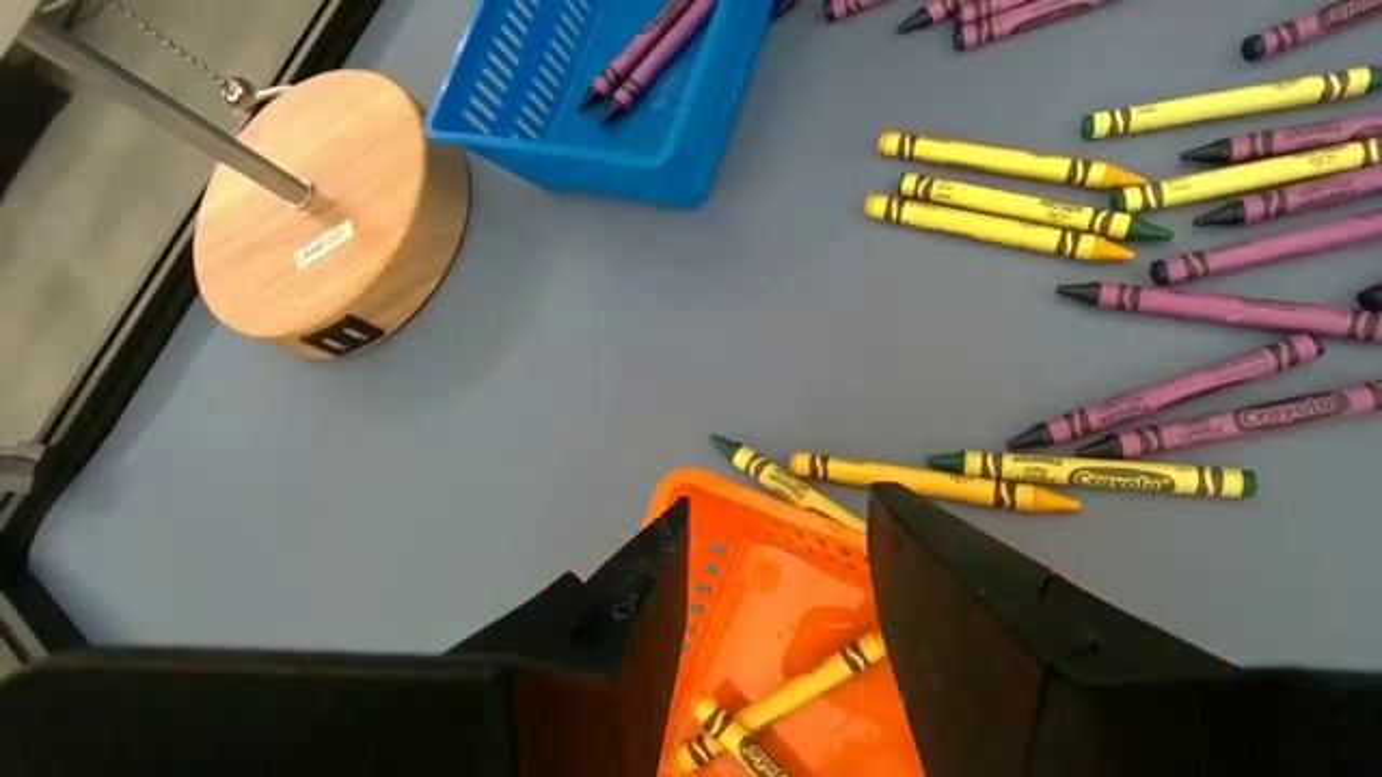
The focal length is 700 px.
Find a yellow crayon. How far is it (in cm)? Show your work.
Pixel: (1072, 244)
Edges: (865, 204), (1133, 256)
Size in pixels = √((1133 - 865)² + (256 - 204)²) = 273 px
Physical size ≈ 9.1 cm
Distance = focal length · physical size / size in pixels = 700 · 9.1 / 273 = 23.3 cm
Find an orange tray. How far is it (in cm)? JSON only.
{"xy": [780, 592], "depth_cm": 24.1}
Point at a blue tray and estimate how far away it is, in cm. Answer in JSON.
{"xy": [540, 44], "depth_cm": 31.4}
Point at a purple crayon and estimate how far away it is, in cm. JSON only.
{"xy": [1292, 352], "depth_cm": 20.6}
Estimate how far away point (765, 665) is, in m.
0.236
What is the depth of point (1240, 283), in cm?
22.1
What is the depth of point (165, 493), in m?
0.357
